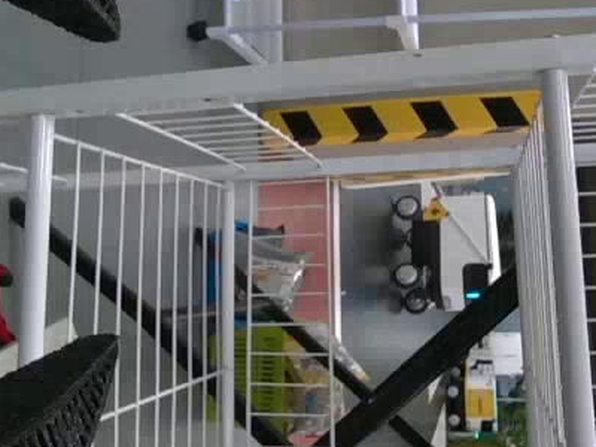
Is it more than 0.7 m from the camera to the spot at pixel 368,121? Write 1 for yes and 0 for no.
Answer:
1
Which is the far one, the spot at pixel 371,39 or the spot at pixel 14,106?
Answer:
It's the spot at pixel 371,39.
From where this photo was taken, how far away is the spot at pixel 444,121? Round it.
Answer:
It's roughly 1.5 m from the lens.
